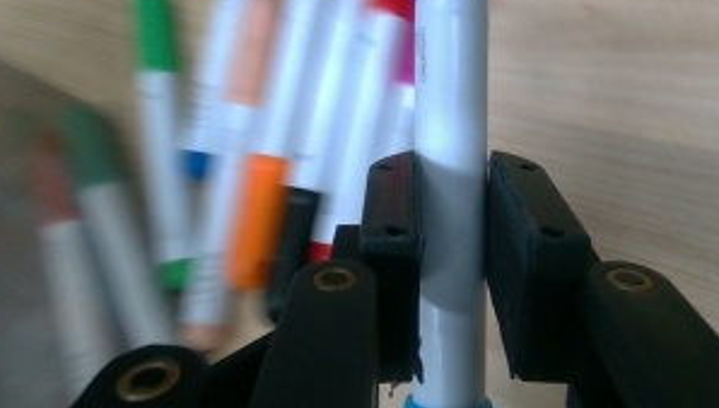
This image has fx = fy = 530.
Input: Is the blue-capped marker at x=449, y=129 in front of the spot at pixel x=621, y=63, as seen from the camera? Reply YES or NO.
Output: YES.
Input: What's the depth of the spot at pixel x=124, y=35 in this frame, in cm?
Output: 25.3 cm.
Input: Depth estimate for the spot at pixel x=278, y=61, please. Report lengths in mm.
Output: 196 mm.
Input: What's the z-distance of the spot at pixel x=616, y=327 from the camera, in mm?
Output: 61 mm.
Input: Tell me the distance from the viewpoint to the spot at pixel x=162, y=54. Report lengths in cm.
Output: 22.5 cm.
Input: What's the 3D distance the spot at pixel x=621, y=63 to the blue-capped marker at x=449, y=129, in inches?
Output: 3.7 in.
